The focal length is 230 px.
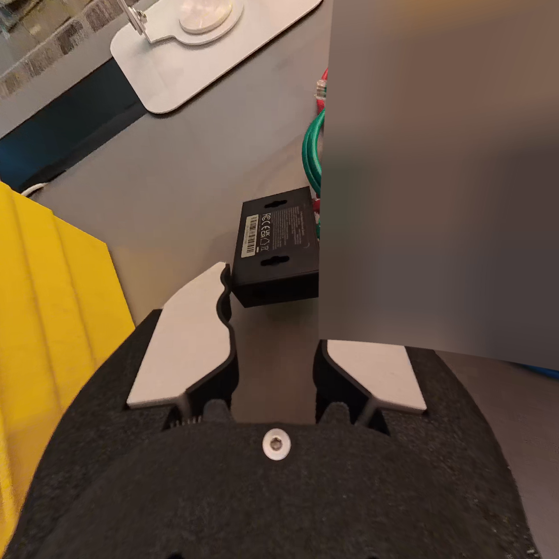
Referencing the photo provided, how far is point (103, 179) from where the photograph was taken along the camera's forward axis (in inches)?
9.66

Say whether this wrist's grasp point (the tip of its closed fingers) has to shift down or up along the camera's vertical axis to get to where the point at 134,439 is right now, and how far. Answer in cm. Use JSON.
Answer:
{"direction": "down", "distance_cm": 4.5}

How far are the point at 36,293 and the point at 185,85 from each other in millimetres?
246

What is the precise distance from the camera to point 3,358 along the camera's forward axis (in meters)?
0.098

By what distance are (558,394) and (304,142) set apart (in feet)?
0.719

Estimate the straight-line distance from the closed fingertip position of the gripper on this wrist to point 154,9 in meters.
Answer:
0.381

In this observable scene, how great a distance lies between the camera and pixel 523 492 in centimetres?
13.1

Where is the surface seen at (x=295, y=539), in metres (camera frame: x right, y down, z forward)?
(0.003, 0.042, 0.038)

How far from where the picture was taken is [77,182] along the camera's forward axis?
0.252 m

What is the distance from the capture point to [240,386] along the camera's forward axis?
0.173 meters

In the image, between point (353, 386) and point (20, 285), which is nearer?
point (353, 386)

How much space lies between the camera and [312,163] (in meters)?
0.155

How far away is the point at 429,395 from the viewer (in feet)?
0.207

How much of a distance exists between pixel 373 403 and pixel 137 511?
0.177 ft

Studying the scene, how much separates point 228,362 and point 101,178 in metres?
0.278

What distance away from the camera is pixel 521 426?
0.137m

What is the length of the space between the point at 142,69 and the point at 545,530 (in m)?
0.498

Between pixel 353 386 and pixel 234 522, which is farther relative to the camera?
pixel 353 386

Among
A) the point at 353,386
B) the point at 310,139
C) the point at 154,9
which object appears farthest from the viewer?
the point at 154,9

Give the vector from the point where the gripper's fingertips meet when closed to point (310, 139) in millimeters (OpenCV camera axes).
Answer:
(22, -85, 13)

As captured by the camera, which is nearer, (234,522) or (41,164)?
(234,522)

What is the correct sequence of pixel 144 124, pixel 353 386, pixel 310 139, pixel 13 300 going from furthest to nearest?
pixel 144 124
pixel 310 139
pixel 13 300
pixel 353 386

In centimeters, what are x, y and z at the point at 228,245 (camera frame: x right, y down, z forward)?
(-4.3, -2.9, 20.1)

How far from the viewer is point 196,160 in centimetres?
22.8

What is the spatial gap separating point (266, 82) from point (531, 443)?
0.344 metres

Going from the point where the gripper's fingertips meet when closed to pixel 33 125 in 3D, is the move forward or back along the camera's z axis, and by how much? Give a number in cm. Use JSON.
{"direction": "forward", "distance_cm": 14.3}

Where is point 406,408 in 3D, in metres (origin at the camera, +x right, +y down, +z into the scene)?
(0.033, 0.033, 0.060)
